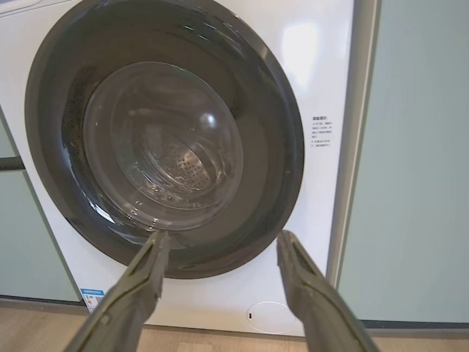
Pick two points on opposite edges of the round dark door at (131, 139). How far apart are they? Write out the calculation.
Physical size ≈ 47.9 cm
Endpoints: (28, 139), (302, 139)
Size in the image = 302 − 28 = 274 px
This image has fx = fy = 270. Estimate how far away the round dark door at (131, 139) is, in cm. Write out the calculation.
Distance from the camera = focal length × physical size ÷ size in the image = 270 × 47.9 ÷ 274 = 47.2 cm
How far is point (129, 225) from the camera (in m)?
0.568
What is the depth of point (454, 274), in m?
0.531
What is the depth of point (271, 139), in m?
0.422
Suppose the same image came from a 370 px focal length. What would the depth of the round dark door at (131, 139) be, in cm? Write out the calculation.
Distance from the camera = focal length × physical size ÷ size in the image = 370 × 47.9 ÷ 274 = 64.7 cm
